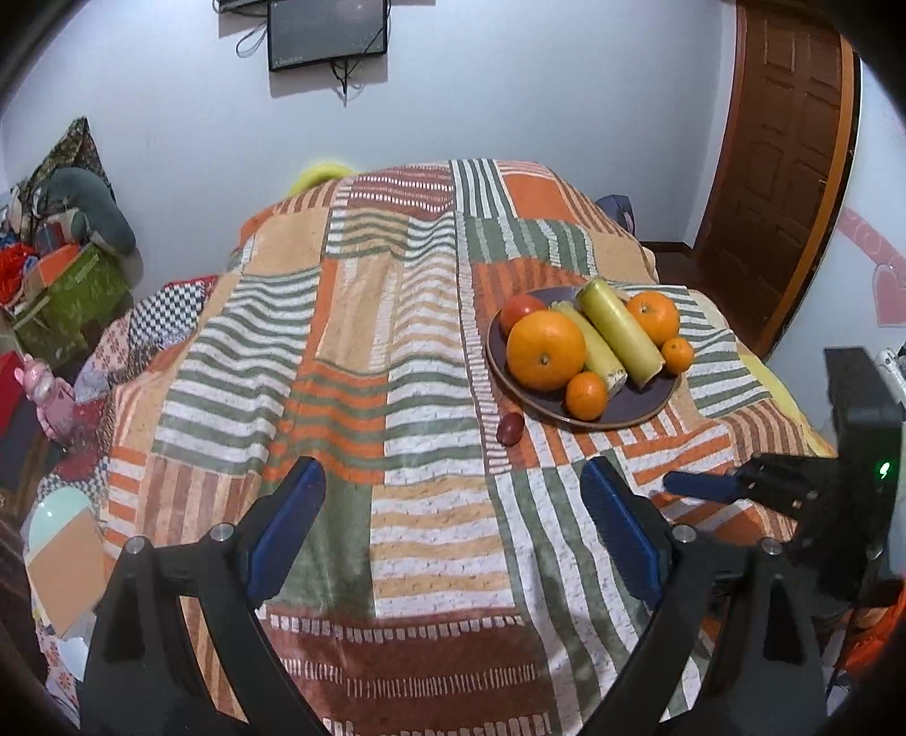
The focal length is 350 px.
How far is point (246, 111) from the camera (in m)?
0.803
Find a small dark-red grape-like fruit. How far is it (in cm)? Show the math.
Location: (509, 428)
Edges: (506, 447), (515, 411)
Span in pixels = √((515 − 506)² + (447 − 411)²) = 37 px
Real span ≈ 2.9 cm
Depth = focal length × real span / span in pixels = 350 × 2.9 / 37 = 27.4 cm
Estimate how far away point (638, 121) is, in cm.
121.8
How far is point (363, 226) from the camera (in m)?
0.450
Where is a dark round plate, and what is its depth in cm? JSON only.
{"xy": [623, 405], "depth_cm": 27.7}
